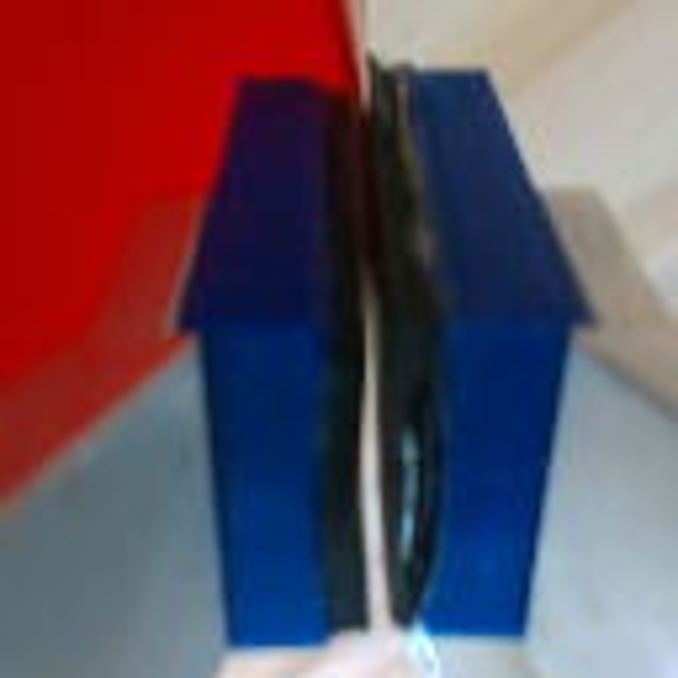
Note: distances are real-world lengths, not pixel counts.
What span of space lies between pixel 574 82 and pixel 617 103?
22mm

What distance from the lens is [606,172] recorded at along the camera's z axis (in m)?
0.274

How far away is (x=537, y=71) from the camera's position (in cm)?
24.2

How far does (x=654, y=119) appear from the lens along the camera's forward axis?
0.866ft

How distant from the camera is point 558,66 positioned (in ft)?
0.796

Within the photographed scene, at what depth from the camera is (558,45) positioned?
23.8cm

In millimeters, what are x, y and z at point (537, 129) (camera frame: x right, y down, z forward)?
(77, -60, 256)

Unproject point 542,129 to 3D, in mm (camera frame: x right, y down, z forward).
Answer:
(79, -60, 256)

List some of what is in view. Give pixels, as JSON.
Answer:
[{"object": "red cup", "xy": [135, 188]}]

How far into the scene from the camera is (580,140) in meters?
0.263

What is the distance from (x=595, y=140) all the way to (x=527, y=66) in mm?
44

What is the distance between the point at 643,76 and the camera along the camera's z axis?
0.252m

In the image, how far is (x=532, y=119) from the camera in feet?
0.828
